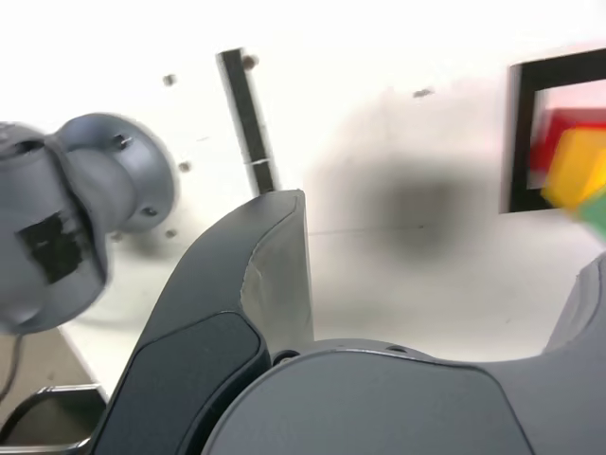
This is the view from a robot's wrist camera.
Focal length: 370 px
Question: What is the distance between point (529, 24) and point (67, 233), measured point to point? [centimeters] Reply in plain English.
Answer: About 30.5 centimeters apart.

Question: What is the distance between point (209, 105) and point (559, 172), measured point to point? [centimeters] Reply in plain English.
Answer: About 23.6 centimeters apart.

Question: What is the distance between point (123, 20) and point (151, 280), measured point to point? [centimeters] Reply in plain English.
Answer: About 23.0 centimeters apart.

Question: How far into the scene is point (209, 105), counting from the camera? [centimeters] Reply in plain English.
Answer: Estimated at 27.3 centimeters.

Question: How far is point (559, 172) from me, looking through this camera? [centimeters] Reply in plain English.
Answer: It's about 22.0 centimeters away.

Question: Is the distance from the camera to point (529, 24) smaller than the distance from the camera to point (151, 280)? Answer yes or no.
Answer: yes

Question: What distance is point (67, 233) from the camera at? [centimeters] Reply in plain English.
Answer: Close to 22.2 centimeters.

Question: Report the depth value at point (111, 64). [centimeters] Reply in plain English.
Answer: Somewhere near 26.9 centimeters.

